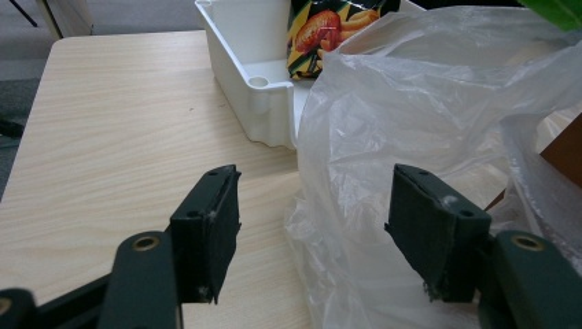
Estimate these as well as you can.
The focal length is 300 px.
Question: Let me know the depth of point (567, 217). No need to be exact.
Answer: Depth: 4 in.

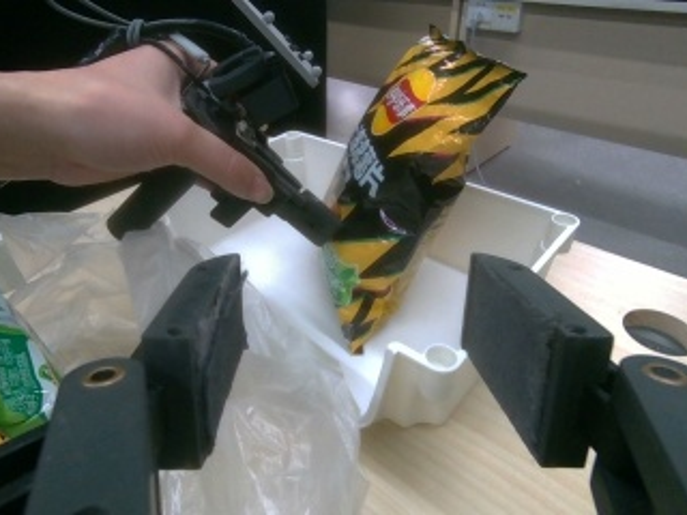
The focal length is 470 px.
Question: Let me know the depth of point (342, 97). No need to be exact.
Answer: Depth: 101 in.

